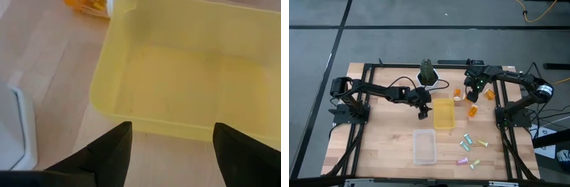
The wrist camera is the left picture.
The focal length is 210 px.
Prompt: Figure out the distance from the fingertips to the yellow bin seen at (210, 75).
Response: 6.1 inches

